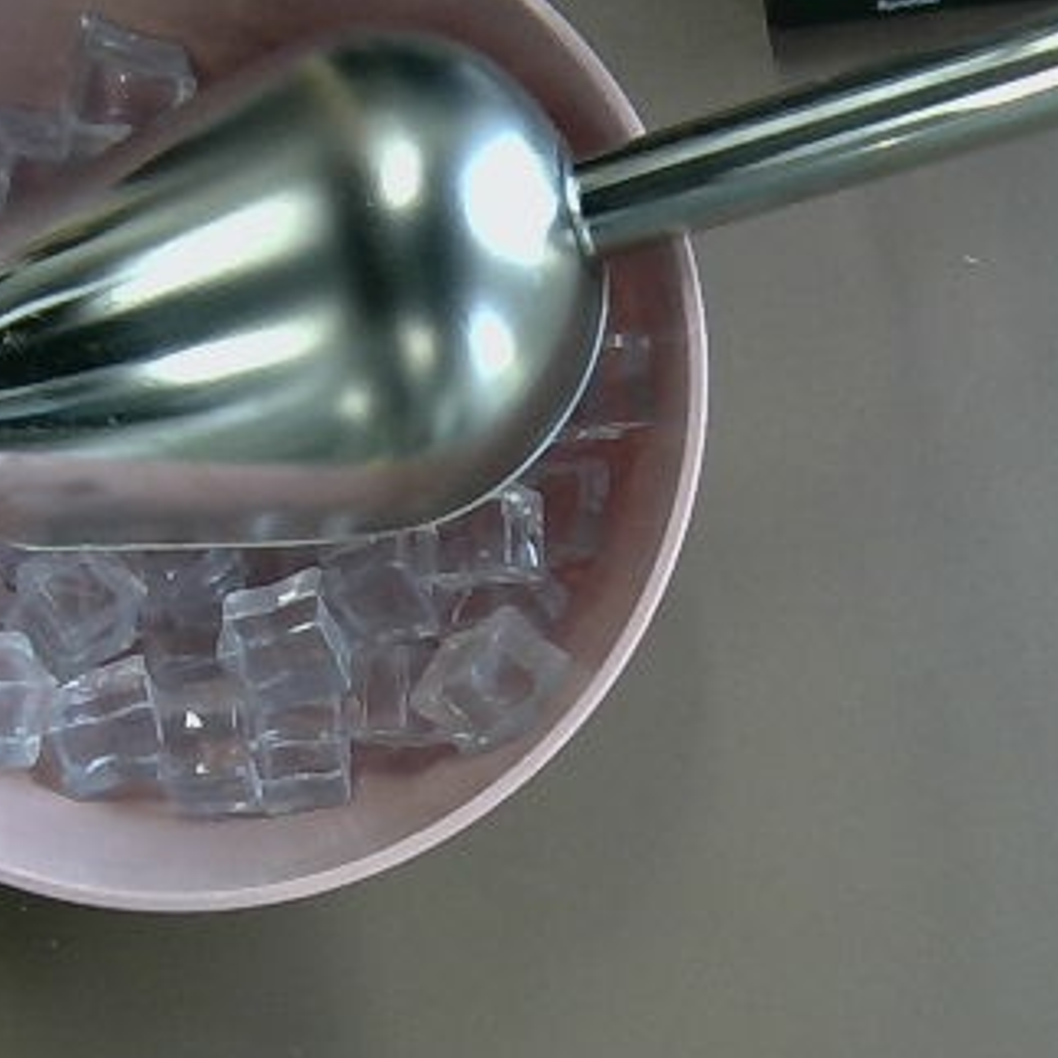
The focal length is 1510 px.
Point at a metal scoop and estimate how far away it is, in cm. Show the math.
Pixel: (309, 312)
Edge pixels: (378, 33), (585, 375)
Size in pixels = sqrt((585 - 378)**2 + (375 - 33)**2) = 400 px
True size ~ 7.1 cm
Distance = focal length * true size / size in pixels = 1510 * 7.1 / 400 = 26.8 cm
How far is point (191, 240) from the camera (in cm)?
27.3
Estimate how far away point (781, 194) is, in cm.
26.7
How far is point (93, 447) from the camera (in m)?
0.29
